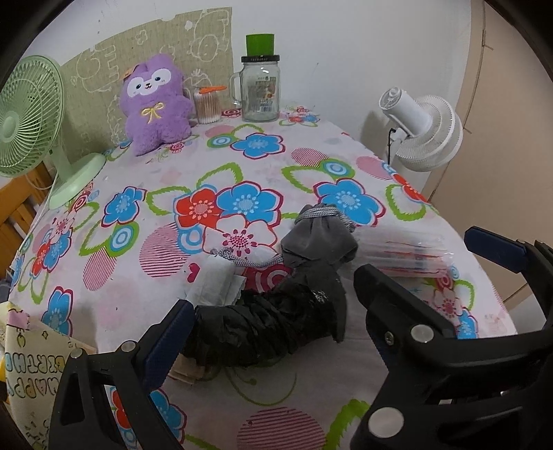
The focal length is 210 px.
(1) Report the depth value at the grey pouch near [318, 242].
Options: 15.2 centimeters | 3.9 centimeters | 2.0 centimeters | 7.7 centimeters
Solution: 15.2 centimeters
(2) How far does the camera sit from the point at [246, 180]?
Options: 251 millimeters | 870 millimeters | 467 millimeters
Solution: 251 millimeters
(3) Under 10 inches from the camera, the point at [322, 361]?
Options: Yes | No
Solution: Yes
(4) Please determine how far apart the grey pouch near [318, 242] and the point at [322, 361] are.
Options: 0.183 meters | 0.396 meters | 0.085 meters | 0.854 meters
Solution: 0.085 meters
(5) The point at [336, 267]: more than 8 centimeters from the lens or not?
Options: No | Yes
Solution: Yes
